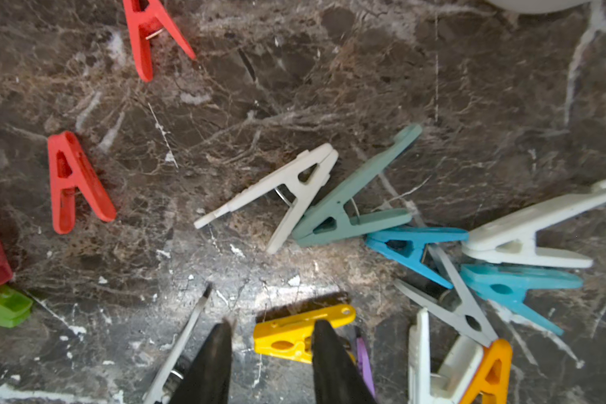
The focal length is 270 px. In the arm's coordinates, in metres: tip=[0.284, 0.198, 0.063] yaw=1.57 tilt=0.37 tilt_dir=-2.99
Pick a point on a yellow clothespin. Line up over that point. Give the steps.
Yellow clothespin: at (287, 333)
Where the gripper would land: (278, 269)
Gap right in the image ≈ 0.006 m
Gap up in the image ≈ -0.027 m
Image right, in the arm's axes = (cos(yaw), sin(yaw)) = (cos(1.57), sin(1.57)) = (0.001, 1.000)
Image up, in the arm's axes = (-sin(yaw), cos(yaw)) = (-1.000, 0.001)
Move = gap right * image right + gap up * image up = 0.006 * (0.001, 1.000) + (-0.027) * (-1.000, 0.001) = (0.027, 0.006) m
Target = tip + move = (0.284, 0.198) + (0.027, 0.006) = (0.311, 0.204) m
Length of the move = sqrt(0.027^2 + 0.006^2) = 0.028 m
Lined up before moving (within 0.02 m)? 0.028 >= 0.02, so no
